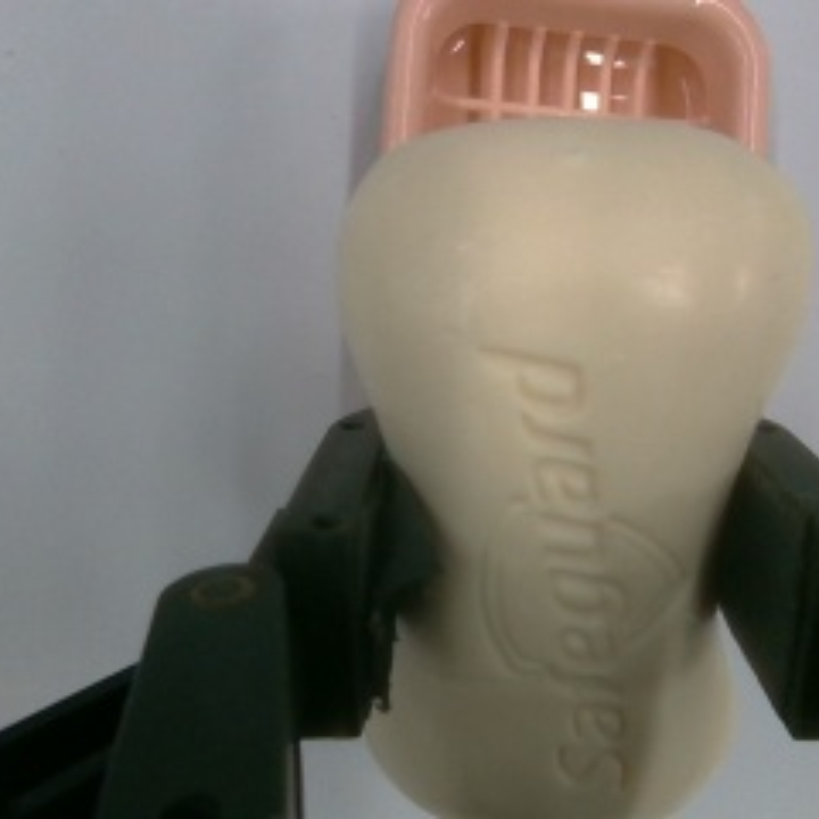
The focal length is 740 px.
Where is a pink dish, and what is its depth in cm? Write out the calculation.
Position in the image: (575, 80)
Endpoints: (387, 71), (766, 78)
Apparent span = √((766 − 387)² + (78 − 71)²) = 379 px
Physical span ≈ 8.5 cm
Distance = focal length × physical span / apparent span = 740 × 8.5 / 379 = 16.6 cm
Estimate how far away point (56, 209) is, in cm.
17.6
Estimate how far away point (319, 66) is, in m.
0.18
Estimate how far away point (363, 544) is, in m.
0.07
